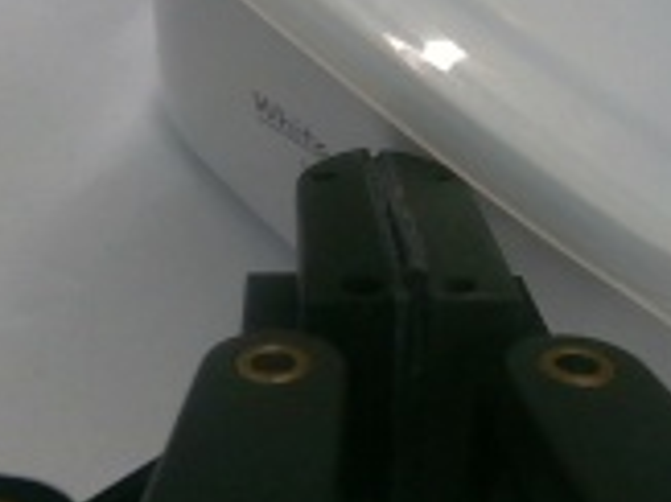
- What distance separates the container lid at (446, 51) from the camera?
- It's 3.8 in away.
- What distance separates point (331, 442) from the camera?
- It's 2.7 in away.
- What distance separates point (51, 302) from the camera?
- It's 5.6 in away.
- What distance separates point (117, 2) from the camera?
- It's 6.8 in away.
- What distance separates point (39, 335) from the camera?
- It's 5.5 in away.
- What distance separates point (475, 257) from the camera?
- It's 3.5 in away.
